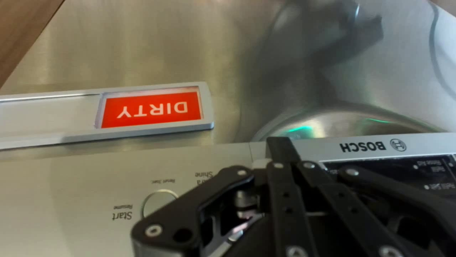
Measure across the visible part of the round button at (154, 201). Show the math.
Real size ≈ 1.9 cm
Endpoints: (142, 209), (171, 191)
Size in pixels = √((171 − 142)² + (209 − 191)²) = 34 px
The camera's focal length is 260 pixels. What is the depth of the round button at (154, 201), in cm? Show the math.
Distance from the camera = focal length × real size ÷ size in pixels = 260 × 1.9 ÷ 34 = 14.5 cm
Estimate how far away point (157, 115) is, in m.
0.21
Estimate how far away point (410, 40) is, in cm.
34.6
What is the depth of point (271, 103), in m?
0.23
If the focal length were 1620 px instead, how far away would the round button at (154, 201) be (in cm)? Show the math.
Distance from the camera = focal length × real size ÷ size in pixels = 1620 × 1.9 ÷ 34 = 90.5 cm
